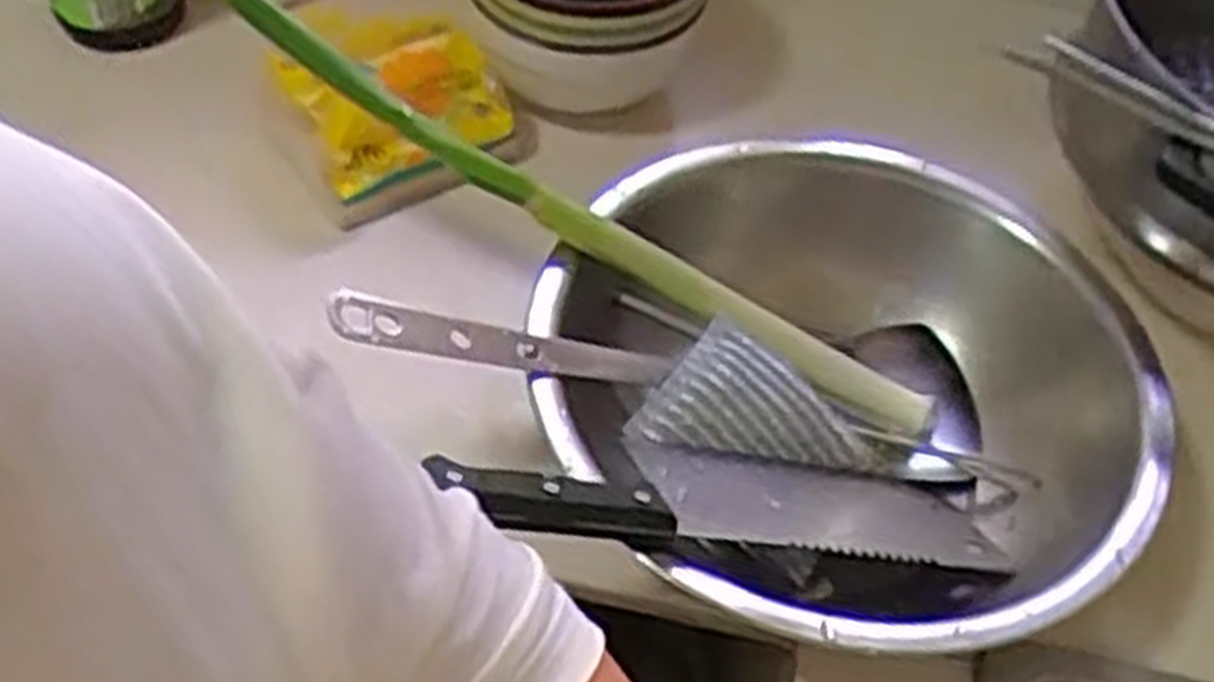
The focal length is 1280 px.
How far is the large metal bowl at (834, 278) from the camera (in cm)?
63.8
